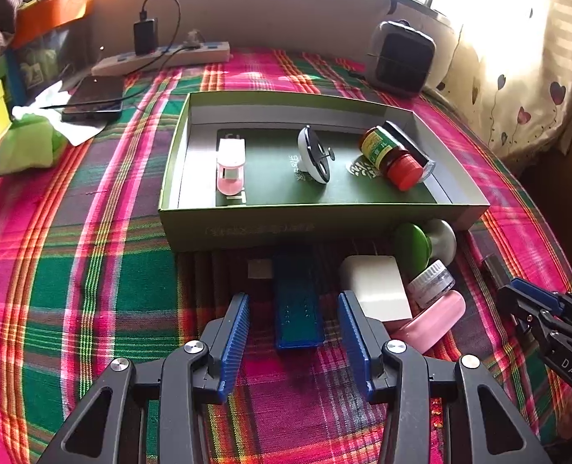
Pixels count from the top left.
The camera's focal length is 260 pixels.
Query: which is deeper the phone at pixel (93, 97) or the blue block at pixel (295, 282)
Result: the phone
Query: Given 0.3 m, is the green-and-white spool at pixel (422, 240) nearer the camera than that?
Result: yes
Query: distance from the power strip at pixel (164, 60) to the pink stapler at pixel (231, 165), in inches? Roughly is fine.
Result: roughly 14 in
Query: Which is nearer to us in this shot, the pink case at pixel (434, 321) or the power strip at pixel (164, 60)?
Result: the pink case
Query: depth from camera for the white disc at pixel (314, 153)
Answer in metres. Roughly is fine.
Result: roughly 0.17 m
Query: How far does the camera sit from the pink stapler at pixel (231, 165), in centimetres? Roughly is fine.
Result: roughly 15 cm
